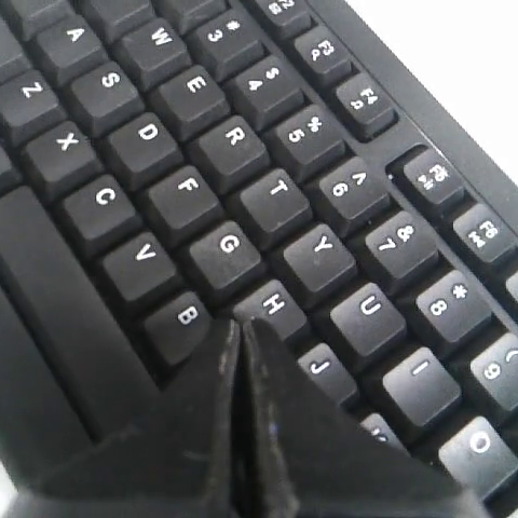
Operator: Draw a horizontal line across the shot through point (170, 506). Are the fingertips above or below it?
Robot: In the shot, the fingertips are above point (170, 506).
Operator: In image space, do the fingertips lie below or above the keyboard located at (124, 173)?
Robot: The fingertips appear below the keyboard located at (124, 173) in the image.
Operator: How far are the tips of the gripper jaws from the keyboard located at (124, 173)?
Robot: Close to 6.2 cm.
